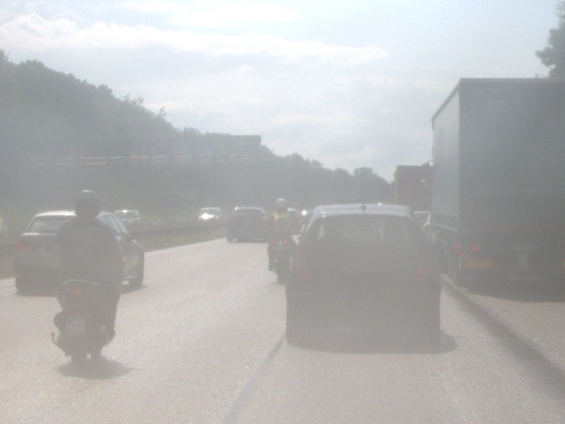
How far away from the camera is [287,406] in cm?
1403

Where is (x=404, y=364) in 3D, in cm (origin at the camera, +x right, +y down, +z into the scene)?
(119, 148, 1790)

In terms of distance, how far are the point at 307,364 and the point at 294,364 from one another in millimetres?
122

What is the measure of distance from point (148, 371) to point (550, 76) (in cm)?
1798

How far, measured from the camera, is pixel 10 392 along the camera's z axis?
593 inches

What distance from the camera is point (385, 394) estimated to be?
49.0 feet

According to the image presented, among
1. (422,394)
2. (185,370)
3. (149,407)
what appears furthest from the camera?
(185,370)

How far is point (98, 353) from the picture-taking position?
16757 mm

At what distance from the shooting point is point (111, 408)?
1383cm

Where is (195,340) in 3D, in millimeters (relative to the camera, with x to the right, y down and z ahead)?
(-983, 1447, 20786)

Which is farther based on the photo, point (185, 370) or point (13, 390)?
point (185, 370)

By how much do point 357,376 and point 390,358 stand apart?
207cm

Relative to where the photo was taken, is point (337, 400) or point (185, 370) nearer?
point (337, 400)

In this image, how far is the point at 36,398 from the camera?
1452cm

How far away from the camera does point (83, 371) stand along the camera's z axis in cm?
1634

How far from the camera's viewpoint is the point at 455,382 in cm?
1607

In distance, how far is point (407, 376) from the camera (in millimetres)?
16604

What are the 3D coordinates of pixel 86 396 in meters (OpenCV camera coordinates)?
(-1.55, 1.46, 14.62)

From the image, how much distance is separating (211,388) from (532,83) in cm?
1941

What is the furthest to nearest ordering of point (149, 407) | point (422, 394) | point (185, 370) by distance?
point (185, 370), point (422, 394), point (149, 407)

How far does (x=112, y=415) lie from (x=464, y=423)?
265cm

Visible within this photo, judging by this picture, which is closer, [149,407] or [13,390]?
[149,407]

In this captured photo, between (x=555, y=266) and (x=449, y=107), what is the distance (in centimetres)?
354
